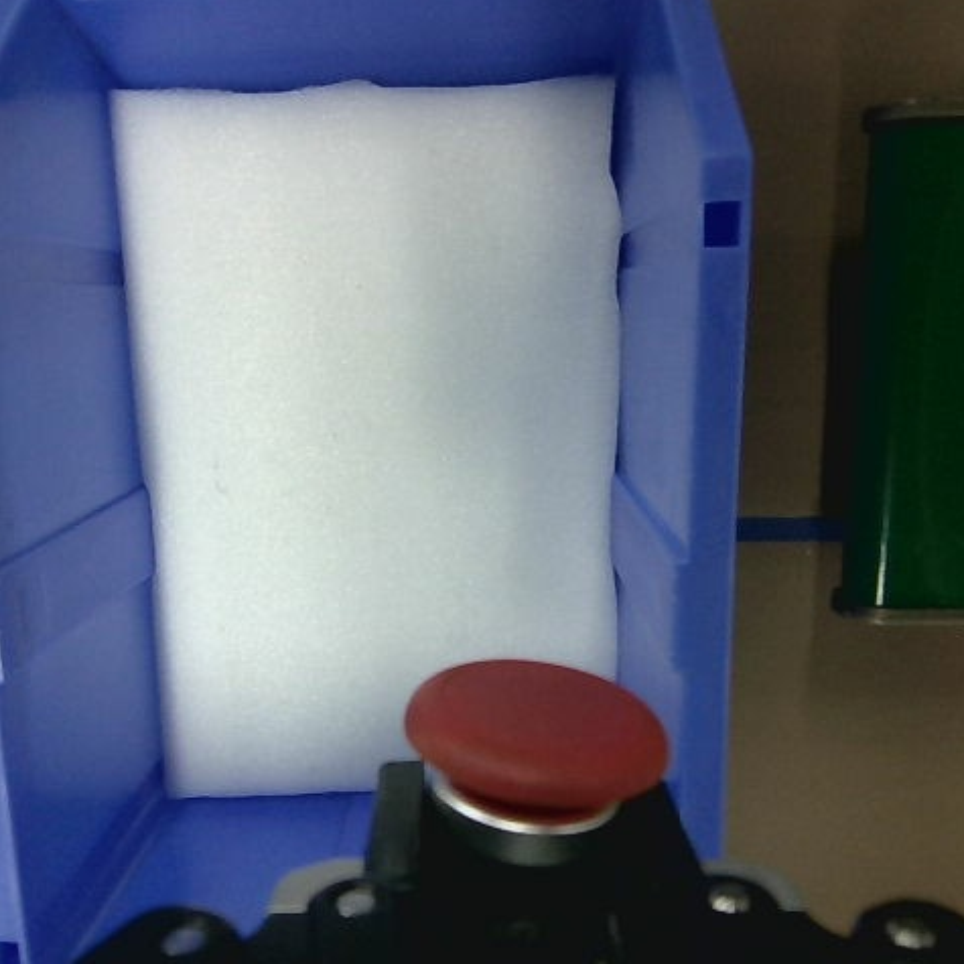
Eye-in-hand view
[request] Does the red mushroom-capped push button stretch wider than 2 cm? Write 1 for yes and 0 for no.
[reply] 1
